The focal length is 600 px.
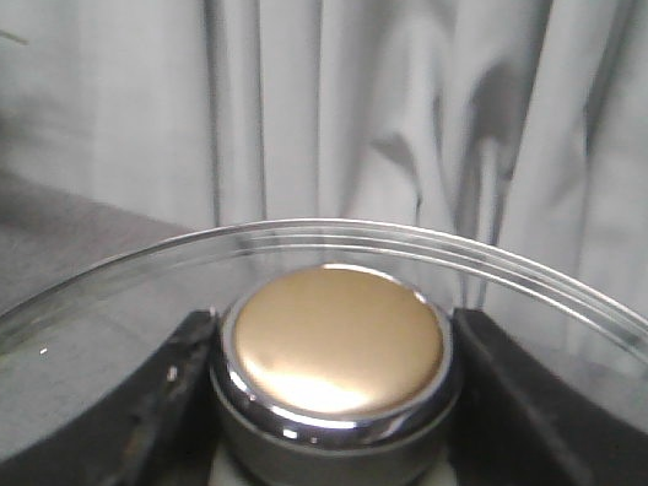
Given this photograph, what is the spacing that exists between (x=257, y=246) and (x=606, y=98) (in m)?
0.338

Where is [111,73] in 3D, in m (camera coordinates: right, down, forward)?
(-0.234, -0.187, 0.664)

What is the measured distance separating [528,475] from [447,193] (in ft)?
1.603

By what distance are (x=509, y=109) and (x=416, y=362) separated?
45.4 centimetres

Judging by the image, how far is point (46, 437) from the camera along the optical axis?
0.075 m

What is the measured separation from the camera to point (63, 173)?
0.760 meters

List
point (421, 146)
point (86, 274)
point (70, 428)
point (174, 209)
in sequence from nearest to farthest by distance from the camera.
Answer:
point (70, 428) < point (86, 274) < point (421, 146) < point (174, 209)

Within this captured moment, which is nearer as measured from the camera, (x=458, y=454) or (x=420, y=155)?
(x=458, y=454)

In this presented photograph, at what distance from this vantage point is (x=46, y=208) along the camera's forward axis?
72.2 centimetres

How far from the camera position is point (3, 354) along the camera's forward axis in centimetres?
19.5

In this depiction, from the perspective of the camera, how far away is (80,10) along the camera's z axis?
65.1 centimetres

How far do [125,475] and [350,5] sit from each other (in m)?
0.488

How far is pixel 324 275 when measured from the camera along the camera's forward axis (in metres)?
0.116

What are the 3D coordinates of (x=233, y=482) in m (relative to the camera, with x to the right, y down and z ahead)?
(-0.015, 0.039, 0.103)

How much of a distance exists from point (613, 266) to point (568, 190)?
85mm

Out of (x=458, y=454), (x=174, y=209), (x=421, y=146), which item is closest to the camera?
(x=458, y=454)

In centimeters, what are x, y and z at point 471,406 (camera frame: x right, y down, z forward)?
(2.4, 2.6, 9.9)

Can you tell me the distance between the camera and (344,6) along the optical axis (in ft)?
1.630

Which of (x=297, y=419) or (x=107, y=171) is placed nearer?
(x=297, y=419)

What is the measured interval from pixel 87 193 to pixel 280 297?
0.708 metres

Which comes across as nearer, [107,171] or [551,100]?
[551,100]

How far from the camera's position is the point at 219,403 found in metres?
0.095

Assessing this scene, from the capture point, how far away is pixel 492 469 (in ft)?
0.300
